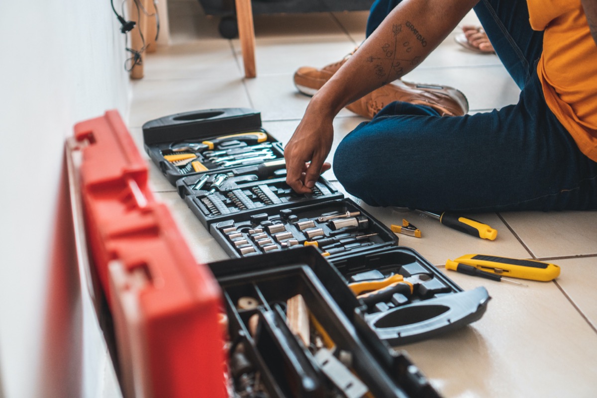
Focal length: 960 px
**Question:** quick check: the brown leather shoe seen at (x=412, y=95) or the black plastic tool case seen at (x=287, y=227) closer to cam?
**Answer:** the black plastic tool case

**Question:** I'm trying to figure out if point (x=469, y=302) or point (x=361, y=328) is closer to the camera. Which?
**Answer:** point (x=361, y=328)

**Question:** Depth check: which is nearer the camera, point (x=209, y=319) or point (x=404, y=127)?
**Answer:** point (x=209, y=319)

**Question:** How long would a straight line from the brown leather shoe seen at (x=412, y=95) to point (x=209, y=319) be?
**Answer:** 1.01 m

**Question:** Tell me the distance between point (x=469, y=302) and the black plastic tool case seen at (x=287, y=227).
**Answer:** 0.32 m

